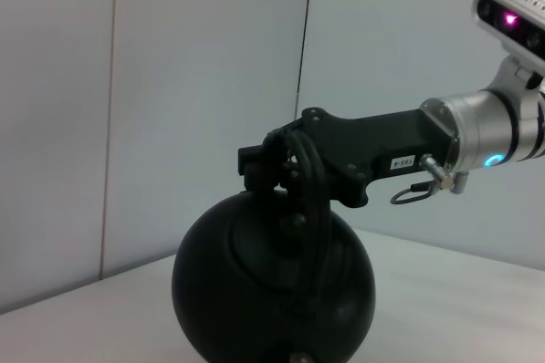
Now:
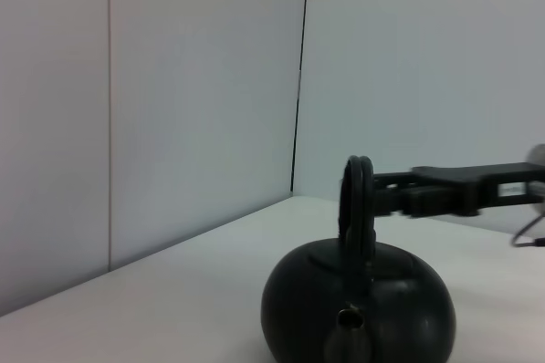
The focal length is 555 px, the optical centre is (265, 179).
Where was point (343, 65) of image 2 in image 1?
[339, 90]
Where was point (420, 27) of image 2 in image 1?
[414, 57]
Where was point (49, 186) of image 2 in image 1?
[46, 194]
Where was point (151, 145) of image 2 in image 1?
[147, 159]
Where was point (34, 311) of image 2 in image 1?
[24, 315]
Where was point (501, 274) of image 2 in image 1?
[484, 299]
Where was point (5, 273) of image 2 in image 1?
out of view
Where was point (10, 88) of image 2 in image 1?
[14, 97]
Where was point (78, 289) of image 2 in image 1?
[69, 296]
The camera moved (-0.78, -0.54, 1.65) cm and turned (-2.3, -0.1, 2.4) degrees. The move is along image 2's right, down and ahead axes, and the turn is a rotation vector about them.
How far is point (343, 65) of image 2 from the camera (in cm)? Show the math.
In image 1: (339, 90)
Lens distortion: small
Corrected for the turn = (339, 90) rotated by (2.3, 0.1, -2.4) degrees = (336, 64)
Shift in x = 336 - 343 = -7 px, too small to triangulate
Depth by eye ~ 85.9 cm
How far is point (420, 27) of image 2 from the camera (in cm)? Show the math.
In image 1: (414, 57)
Lens distortion: small
Corrected for the turn = (414, 57) rotated by (2.3, 0.1, -2.4) degrees = (411, 27)
Shift in x = 411 - 420 = -9 px, too small to triangulate
Depth by eye ~ 79.3 cm
